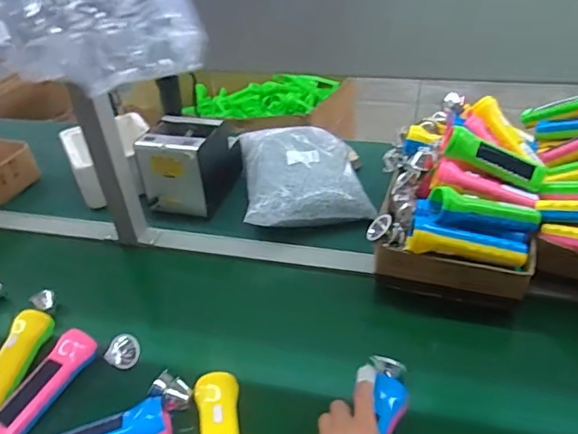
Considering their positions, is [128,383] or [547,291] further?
[547,291]

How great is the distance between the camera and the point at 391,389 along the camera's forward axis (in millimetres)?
568

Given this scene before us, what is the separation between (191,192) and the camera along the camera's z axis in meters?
0.887

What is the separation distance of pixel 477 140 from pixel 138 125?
71.3 cm

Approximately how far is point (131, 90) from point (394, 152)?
0.724 metres

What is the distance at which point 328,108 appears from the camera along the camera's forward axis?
1247mm

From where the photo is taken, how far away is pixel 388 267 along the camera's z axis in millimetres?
736

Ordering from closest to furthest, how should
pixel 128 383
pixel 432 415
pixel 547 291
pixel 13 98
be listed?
pixel 128 383 < pixel 547 291 < pixel 432 415 < pixel 13 98

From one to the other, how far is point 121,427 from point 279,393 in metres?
0.451

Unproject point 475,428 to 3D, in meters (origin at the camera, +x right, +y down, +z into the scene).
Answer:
(0.301, 0.341, 0.807)

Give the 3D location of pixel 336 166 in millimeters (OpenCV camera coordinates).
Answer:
(86, -90, 893)

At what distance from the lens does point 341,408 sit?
0.533m

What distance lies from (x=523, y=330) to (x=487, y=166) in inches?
10.63

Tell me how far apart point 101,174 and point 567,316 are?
77.5cm

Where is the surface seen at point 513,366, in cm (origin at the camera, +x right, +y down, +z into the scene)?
(36.2, 24.0, 80.4)

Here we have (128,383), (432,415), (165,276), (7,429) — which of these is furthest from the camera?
(165,276)

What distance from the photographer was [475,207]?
2.231 feet

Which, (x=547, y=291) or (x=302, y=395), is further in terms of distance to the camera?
(x=302, y=395)

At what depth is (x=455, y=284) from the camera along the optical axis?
72.0cm

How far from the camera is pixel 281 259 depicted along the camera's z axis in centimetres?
88.9

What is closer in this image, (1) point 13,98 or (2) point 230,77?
(2) point 230,77

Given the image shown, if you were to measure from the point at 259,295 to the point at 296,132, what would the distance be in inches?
13.02

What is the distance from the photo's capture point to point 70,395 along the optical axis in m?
0.646
